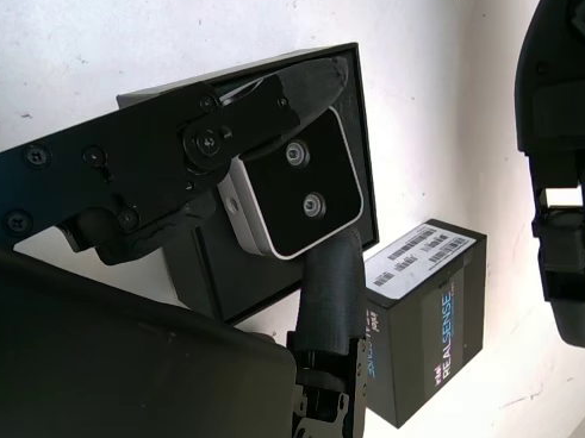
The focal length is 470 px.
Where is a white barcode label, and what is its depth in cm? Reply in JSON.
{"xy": [428, 246], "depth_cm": 25.2}
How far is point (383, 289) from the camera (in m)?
0.229
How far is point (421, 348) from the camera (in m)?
0.235
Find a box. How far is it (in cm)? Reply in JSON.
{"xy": [425, 282], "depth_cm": 22.7}
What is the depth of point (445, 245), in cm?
24.9
